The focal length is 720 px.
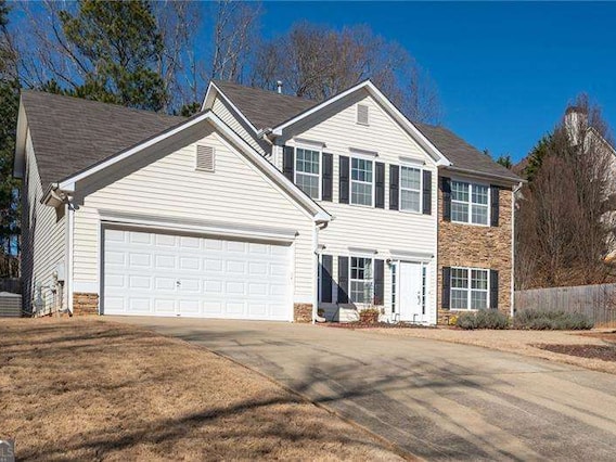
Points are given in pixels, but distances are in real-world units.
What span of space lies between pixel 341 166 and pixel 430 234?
4.06 m

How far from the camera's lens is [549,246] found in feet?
121

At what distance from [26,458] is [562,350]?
11242mm

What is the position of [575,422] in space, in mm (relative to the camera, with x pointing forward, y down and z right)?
(8249, 2188, 3055)

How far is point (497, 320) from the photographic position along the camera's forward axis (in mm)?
20422

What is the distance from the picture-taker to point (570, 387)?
10.1 m

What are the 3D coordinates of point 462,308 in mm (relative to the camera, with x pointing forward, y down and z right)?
(24593, 2651, 5281)

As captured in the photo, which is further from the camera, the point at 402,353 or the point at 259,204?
the point at 259,204

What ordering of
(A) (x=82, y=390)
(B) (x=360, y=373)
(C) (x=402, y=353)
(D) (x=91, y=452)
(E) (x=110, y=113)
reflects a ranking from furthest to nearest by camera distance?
(E) (x=110, y=113)
(C) (x=402, y=353)
(B) (x=360, y=373)
(A) (x=82, y=390)
(D) (x=91, y=452)

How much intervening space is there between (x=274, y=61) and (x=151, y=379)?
116 feet

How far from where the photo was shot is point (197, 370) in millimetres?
8601

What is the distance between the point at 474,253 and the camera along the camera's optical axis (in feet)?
82.4

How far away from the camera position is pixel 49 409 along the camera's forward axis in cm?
656

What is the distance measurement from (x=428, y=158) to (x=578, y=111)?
19557 mm

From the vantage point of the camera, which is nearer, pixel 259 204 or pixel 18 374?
pixel 18 374

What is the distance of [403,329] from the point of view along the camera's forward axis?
1785 centimetres

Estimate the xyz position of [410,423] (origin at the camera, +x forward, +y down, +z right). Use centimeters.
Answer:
(751, 201, 107)

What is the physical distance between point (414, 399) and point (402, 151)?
1575cm

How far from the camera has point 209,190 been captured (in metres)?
17.7

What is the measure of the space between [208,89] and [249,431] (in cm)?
1982

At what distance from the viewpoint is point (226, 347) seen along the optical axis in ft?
35.9

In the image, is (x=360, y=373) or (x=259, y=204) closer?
(x=360, y=373)

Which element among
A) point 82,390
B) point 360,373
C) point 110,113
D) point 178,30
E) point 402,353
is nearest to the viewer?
point 82,390
